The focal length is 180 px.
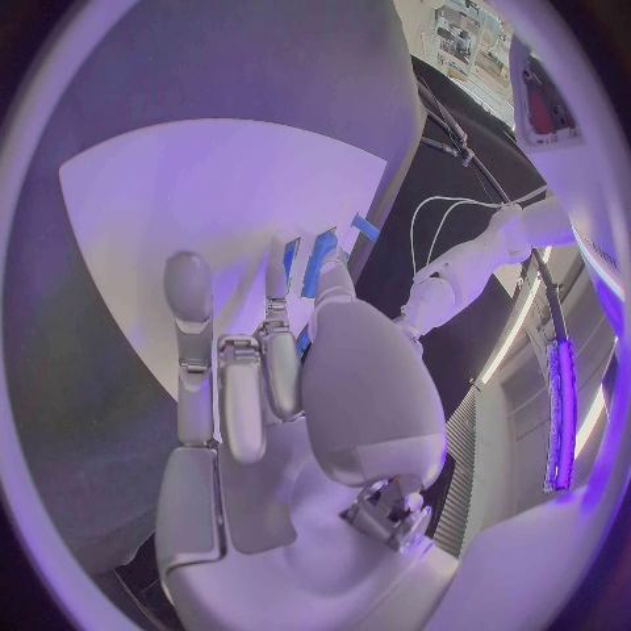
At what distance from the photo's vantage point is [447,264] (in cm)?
31.6

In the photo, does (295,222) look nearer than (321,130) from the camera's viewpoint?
No

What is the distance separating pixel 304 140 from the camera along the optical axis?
0.315 feet

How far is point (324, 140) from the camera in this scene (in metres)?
0.11

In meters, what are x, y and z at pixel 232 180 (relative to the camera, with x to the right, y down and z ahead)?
(-0.038, -0.054, 0.074)

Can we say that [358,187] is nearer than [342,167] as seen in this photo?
No

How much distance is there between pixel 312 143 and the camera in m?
0.10

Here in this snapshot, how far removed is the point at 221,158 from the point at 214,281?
58 mm

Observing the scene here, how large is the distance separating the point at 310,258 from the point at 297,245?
0.088 ft

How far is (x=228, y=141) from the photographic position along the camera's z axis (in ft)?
0.20

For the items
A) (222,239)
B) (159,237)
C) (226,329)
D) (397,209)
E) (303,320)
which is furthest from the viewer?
(397,209)

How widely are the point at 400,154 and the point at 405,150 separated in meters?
0.06

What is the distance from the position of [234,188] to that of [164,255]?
0.04 meters

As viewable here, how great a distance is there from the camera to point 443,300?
0.31m

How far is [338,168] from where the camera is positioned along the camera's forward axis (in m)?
0.15

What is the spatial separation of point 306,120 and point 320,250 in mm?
89

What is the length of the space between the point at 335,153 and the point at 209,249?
126mm

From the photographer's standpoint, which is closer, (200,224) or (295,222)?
(200,224)

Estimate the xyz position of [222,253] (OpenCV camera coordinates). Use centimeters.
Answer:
(-5.0, -2.9, 9.4)

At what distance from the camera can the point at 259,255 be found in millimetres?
124

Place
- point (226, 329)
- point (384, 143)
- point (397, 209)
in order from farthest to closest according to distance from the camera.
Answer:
point (397, 209) > point (384, 143) > point (226, 329)

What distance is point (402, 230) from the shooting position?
2.096 ft

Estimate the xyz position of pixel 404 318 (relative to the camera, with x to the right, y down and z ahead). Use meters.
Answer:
(0.212, 0.006, 0.361)
